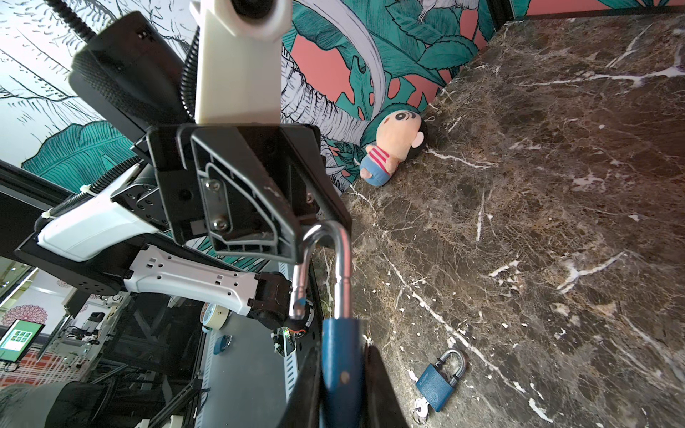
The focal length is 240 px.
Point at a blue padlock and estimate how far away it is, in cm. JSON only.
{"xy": [436, 390], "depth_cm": 30.2}
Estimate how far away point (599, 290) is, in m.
0.255
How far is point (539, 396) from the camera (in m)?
0.249
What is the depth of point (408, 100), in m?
0.655
